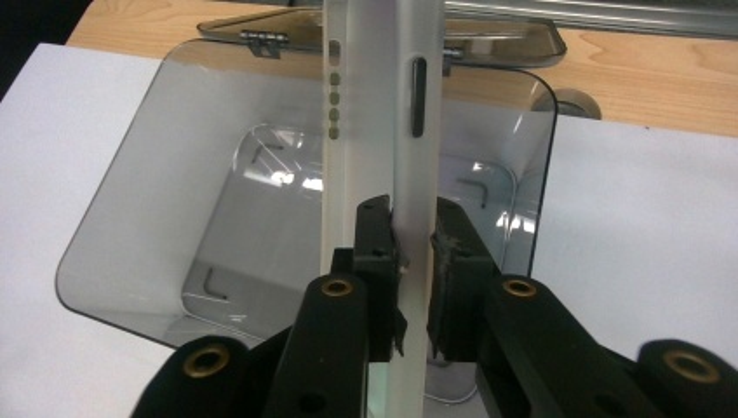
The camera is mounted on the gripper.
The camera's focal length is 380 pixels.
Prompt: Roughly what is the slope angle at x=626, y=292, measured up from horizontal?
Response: 4 degrees.

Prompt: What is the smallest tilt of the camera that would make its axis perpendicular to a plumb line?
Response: 65 degrees.

